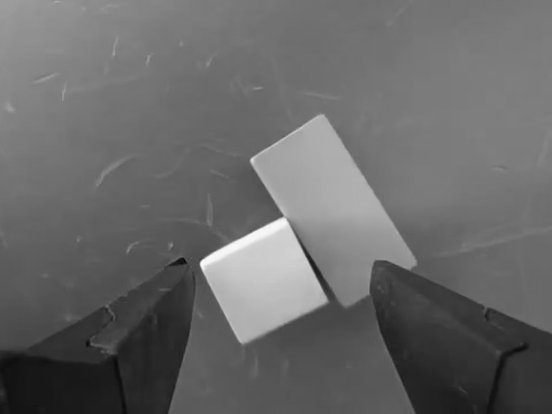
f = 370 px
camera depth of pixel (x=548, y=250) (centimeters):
19.5
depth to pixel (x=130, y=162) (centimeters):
17.7
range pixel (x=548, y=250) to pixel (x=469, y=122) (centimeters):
7.6
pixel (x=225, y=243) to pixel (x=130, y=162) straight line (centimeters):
6.1
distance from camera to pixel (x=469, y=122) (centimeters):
19.1
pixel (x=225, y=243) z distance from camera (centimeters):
18.0
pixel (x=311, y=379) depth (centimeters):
18.5
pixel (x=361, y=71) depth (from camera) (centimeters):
18.6
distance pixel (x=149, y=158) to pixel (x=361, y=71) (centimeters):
11.2
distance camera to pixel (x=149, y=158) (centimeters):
17.8
